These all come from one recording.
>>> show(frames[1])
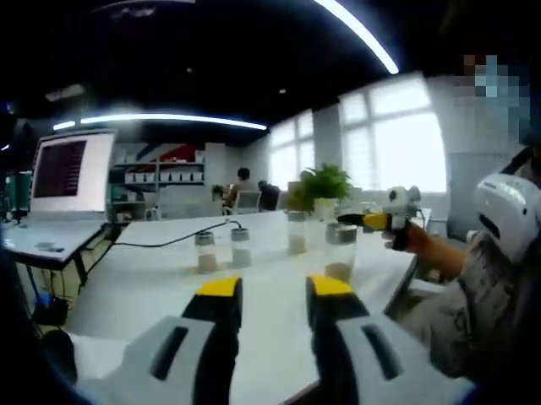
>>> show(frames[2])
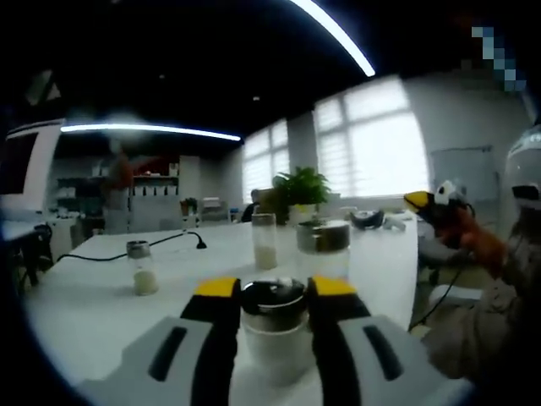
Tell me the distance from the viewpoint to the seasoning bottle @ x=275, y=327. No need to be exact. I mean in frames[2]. 9 cm from the camera.
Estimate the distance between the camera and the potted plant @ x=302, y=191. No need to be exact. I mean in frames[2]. Its depth is about 105 cm.
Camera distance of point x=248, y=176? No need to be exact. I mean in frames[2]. The depth is 439 cm.
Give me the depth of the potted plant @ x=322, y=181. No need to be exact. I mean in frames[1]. I'd estimate 114 cm.
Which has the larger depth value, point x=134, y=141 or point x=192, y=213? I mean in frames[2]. Point x=134, y=141, it's more distant.
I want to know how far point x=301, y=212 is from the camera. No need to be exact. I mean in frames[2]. Estimated at 96 cm.
